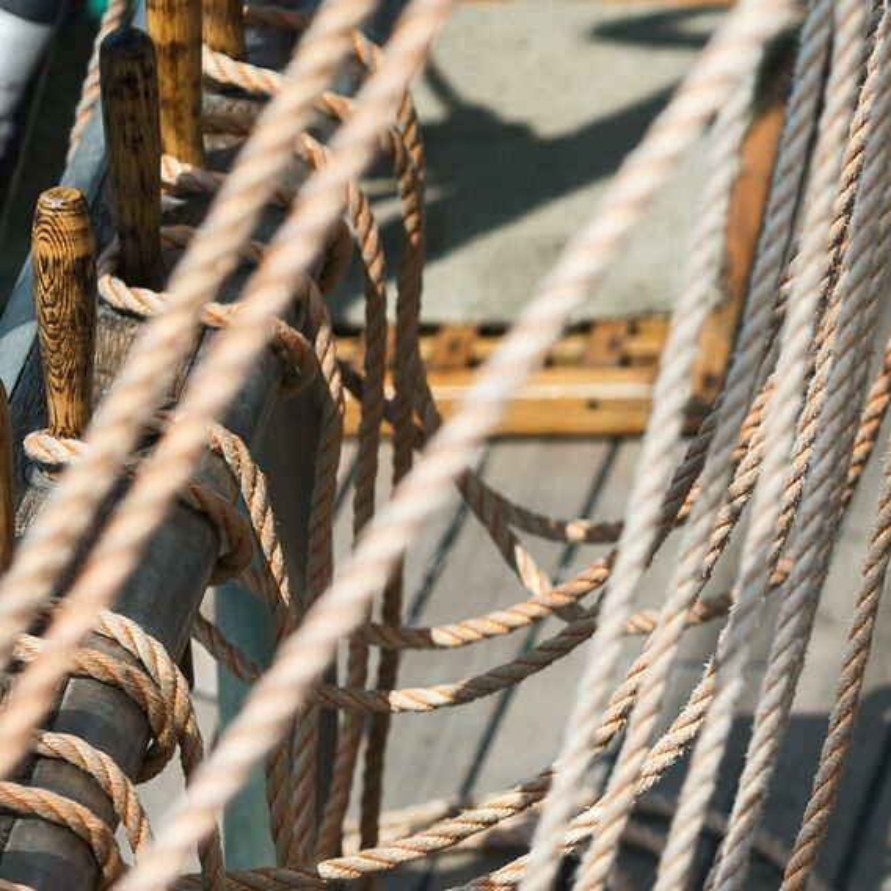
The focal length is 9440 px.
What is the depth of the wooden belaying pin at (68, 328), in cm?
640.6
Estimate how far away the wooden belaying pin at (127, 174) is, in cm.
654.2
